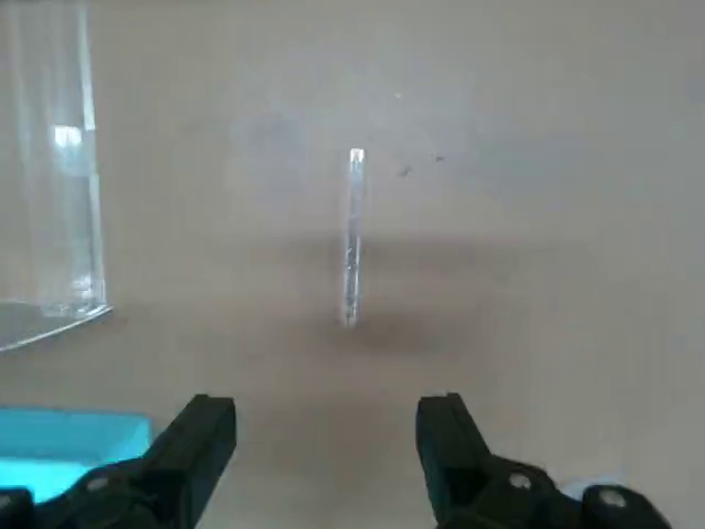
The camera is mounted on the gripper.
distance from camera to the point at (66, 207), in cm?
43.2 centimetres.
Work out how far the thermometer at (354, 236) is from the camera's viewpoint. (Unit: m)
0.426 metres.
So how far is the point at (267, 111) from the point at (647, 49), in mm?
354 millimetres.
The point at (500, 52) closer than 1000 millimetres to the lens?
Yes.
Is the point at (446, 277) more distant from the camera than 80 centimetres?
No.
